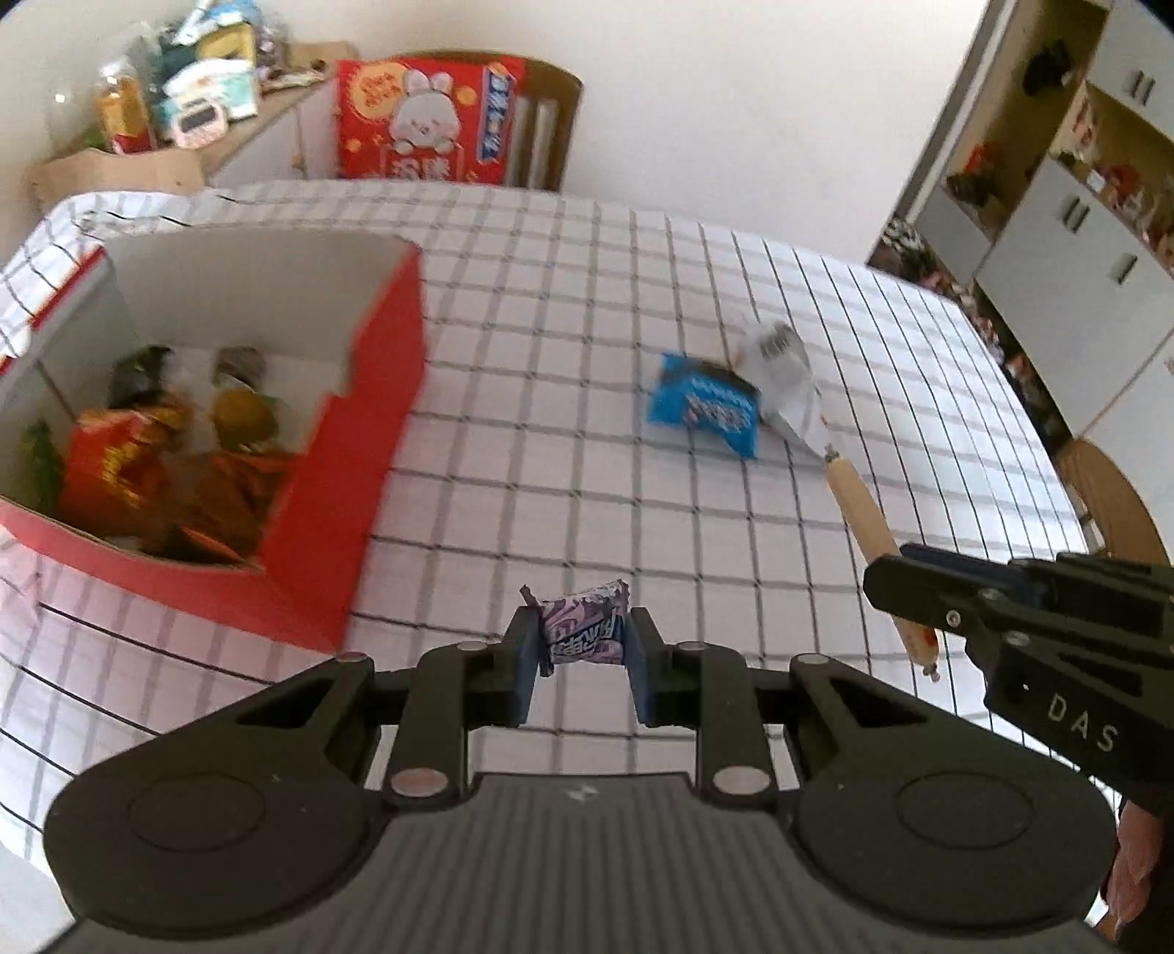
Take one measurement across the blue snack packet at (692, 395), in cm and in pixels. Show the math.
Actual size ≈ 6.9 cm
Endpoints: (658, 383), (757, 420)
Size in pixels = √((757 - 658)² + (420 - 383)²) = 106 px
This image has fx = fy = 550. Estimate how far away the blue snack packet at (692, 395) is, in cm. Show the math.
Distance = focal length · actual size / size in pixels = 550 · 6.9 / 106 = 35.8 cm
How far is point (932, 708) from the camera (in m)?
0.07
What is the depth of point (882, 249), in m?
2.17
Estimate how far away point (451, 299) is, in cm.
40.7
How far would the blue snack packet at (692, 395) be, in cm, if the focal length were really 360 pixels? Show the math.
Distance = focal length · actual size / size in pixels = 360 · 6.9 / 106 = 23.4 cm
